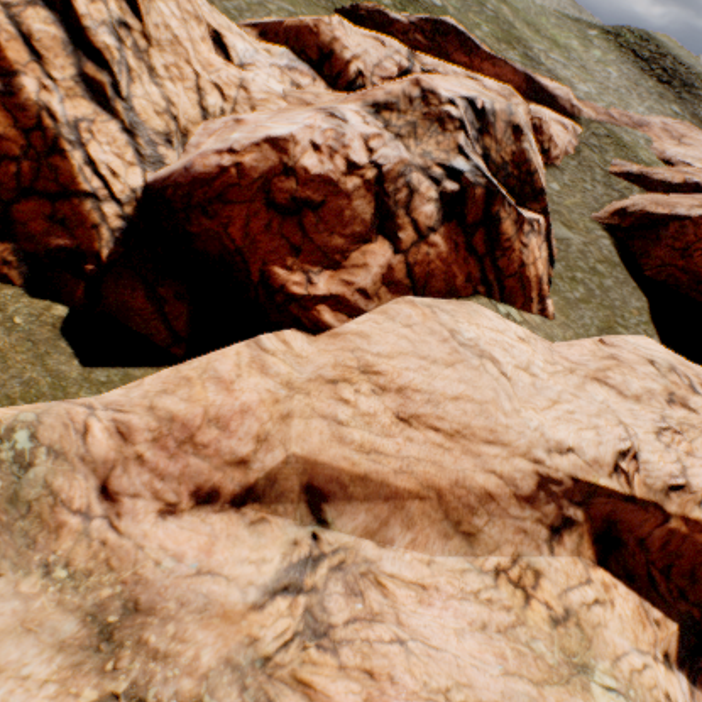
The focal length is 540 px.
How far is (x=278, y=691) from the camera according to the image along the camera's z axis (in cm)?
837

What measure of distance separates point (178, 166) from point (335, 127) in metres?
4.53

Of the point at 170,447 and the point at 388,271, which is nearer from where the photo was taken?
the point at 170,447

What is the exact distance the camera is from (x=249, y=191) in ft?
46.7

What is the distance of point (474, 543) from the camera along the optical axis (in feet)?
38.8

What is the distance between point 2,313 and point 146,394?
388 centimetres

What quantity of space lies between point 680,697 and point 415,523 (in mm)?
6396

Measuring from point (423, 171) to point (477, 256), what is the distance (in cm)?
336

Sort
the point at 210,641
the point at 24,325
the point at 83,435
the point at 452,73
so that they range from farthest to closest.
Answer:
the point at 452,73
the point at 24,325
the point at 83,435
the point at 210,641

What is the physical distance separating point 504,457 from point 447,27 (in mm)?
31537

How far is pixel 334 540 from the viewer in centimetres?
1122

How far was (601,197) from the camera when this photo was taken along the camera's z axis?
3038cm

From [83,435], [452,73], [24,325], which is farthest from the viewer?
[452,73]

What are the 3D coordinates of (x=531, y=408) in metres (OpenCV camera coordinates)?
(4.85, 1.50, 13.95)

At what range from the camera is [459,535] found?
1184cm

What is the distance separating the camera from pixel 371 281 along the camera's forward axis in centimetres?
1556

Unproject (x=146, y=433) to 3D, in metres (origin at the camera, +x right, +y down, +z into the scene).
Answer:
(-4.10, 1.65, 12.00)

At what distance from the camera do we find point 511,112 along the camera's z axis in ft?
65.2

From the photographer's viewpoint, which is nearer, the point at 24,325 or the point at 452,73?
the point at 24,325

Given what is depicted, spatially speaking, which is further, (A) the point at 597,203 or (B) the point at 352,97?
(A) the point at 597,203

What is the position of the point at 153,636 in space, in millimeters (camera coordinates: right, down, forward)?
(-2937, 4345, 9136)

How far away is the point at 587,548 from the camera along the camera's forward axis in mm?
12040

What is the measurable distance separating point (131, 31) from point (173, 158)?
13.0ft
